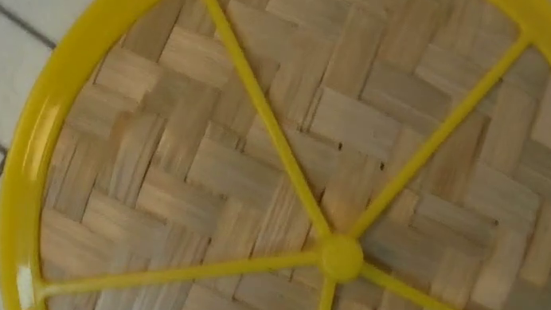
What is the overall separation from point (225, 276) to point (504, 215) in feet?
0.31

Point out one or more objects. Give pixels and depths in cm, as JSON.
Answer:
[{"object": "lid", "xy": [213, 162], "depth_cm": 23.9}]

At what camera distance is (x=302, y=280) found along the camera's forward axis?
0.785 ft

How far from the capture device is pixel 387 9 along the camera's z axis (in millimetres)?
247

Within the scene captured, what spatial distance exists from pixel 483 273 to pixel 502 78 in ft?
0.22

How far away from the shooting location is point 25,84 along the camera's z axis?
0.840ft

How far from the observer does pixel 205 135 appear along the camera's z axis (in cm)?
23.9

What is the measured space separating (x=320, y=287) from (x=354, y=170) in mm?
40

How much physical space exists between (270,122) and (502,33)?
0.08 meters

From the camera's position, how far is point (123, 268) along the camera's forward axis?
0.24 meters

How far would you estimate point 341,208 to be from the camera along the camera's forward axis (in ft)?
0.79

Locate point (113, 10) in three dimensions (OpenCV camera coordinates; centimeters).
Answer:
(-5.2, -4.6, 23.3)

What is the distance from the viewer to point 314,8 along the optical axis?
24.4cm

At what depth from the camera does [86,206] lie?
24.1 cm

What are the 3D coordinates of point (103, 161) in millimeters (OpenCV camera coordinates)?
(-58, 2, 240)
